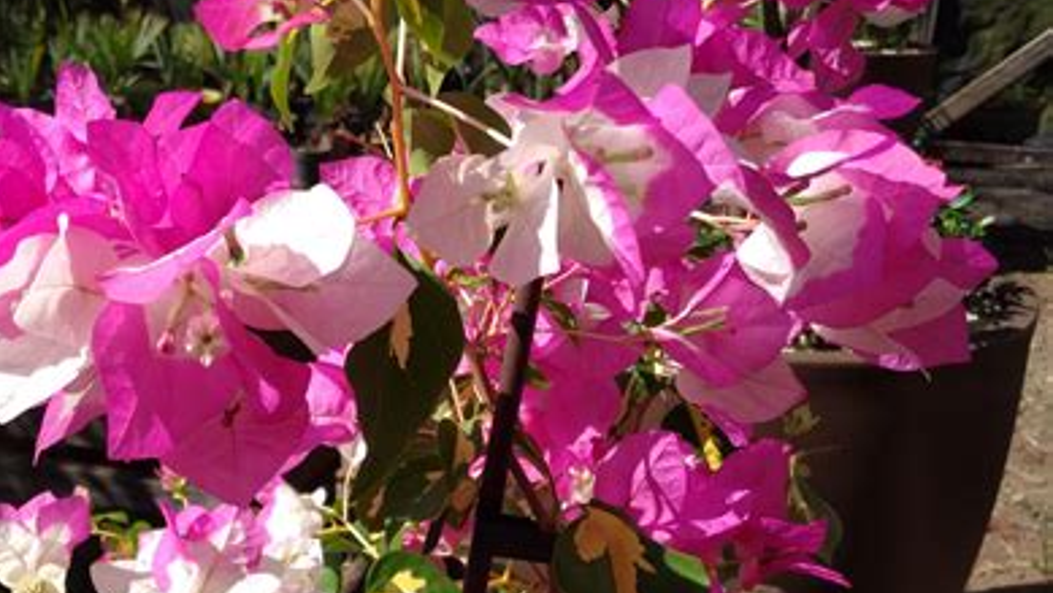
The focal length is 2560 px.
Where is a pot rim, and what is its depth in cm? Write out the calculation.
Location: (978, 337)
Endpoints: (791, 364), (1038, 318)
Apparent span = √((1038 − 791)² + (364 − 318)²) = 251 px
True span ≈ 20.7 cm
Depth = focal length × true span ÷ apparent span = 2560 × 20.7 ÷ 251 = 211.1 cm
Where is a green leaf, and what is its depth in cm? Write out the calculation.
Location: (404, 375)
Endpoints: (358, 494), (439, 282)
Apparent span = √((439 − 358)² + (494 − 282)²) = 227 px
True span ≈ 8.6 cm
Depth = focal length × true span ÷ apparent span = 2560 × 8.6 ÷ 227 = 97.0 cm
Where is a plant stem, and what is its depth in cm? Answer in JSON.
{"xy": [393, 101], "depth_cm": 99.0}
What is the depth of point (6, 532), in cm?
124.3
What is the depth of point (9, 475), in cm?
239.0
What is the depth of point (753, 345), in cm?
99.5
